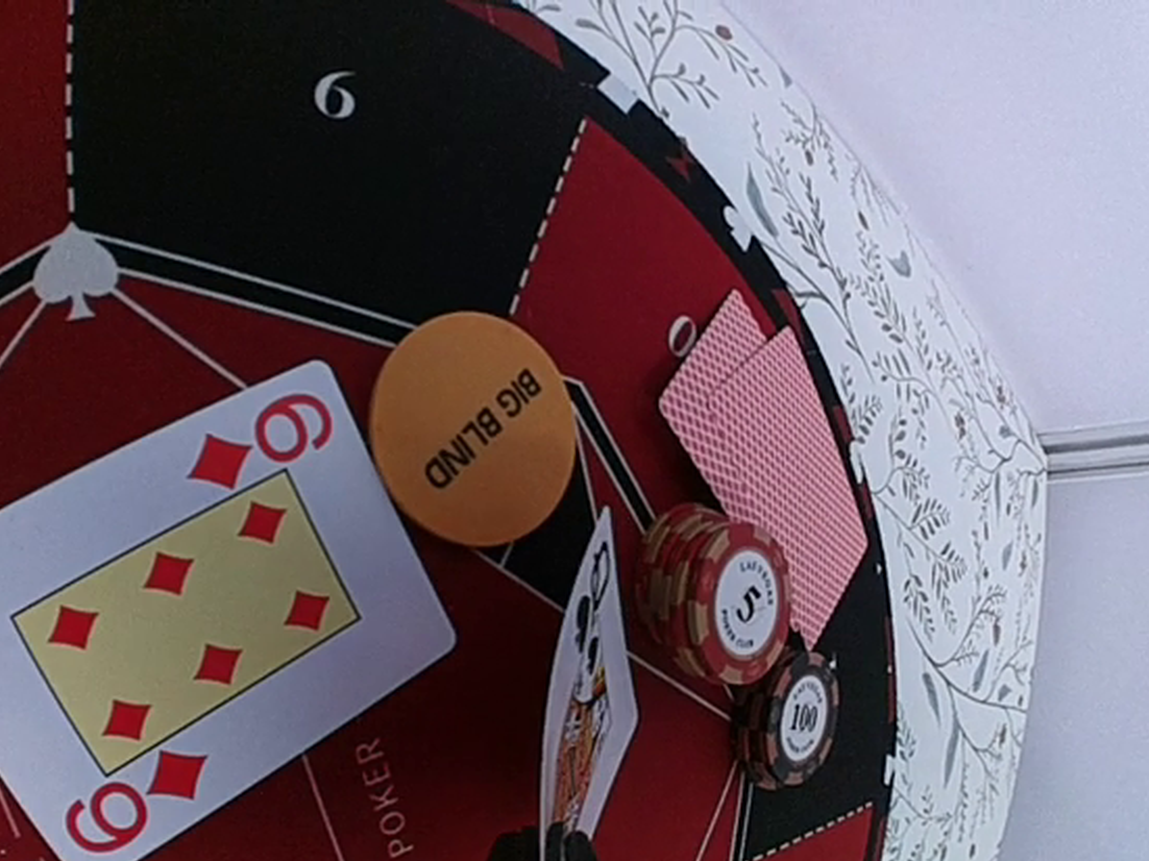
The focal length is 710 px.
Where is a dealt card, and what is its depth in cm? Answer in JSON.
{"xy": [151, 630], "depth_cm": 10.7}
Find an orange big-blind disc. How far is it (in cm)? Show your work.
Pixel: (472, 422)
Edges: (472, 313), (472, 545)
Span in the image = 545 - 313 = 232 px
Actual span ≈ 4.8 cm
Depth = focal length · actual span / span in the image = 710 · 4.8 / 232 = 14.7 cm
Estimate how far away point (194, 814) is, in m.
0.107
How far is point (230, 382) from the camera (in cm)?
11.8
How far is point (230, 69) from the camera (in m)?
0.118
